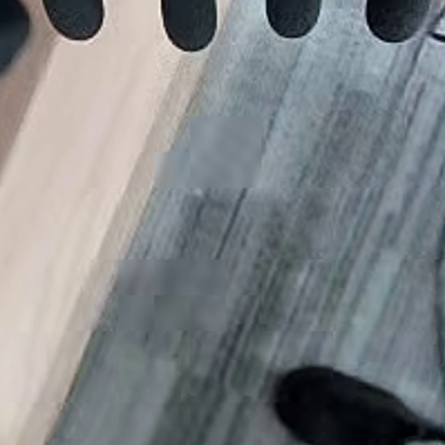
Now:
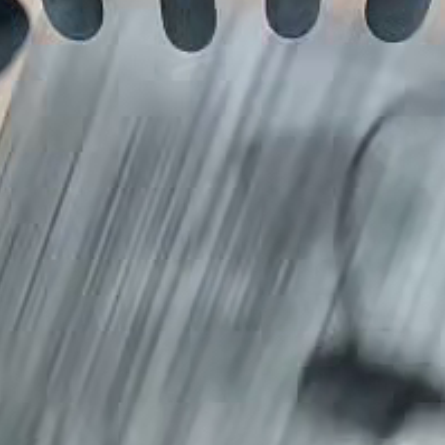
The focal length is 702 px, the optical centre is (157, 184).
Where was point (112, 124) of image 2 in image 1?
[256, 124]
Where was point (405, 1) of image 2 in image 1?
on the gripper
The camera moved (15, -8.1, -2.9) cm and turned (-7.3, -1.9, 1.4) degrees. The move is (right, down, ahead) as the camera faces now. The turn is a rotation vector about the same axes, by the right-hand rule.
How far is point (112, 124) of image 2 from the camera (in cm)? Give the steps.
Match in image 1: (256, 124)
Lens distortion: small
With the camera's turn undone = (256, 124) rotated by (7.3, 1.9, -1.4) degrees = (279, 29)
Parallax in x = 279 - 112 = 167 px
Pixels from centre = 279 - 157 = 122 px
Depth = (focal length * move right - pixels from centre * move ahead) / parallax = (702 * 15 - 122 * (-2.9)) / 167 = (10530 - (-353.8)) / 167 = 10883.8 / 167 = 65.2 cm
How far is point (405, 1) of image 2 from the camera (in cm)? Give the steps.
Match in image 1: it moves with the camera, so can't triangulate
Depth: about 16.8 cm
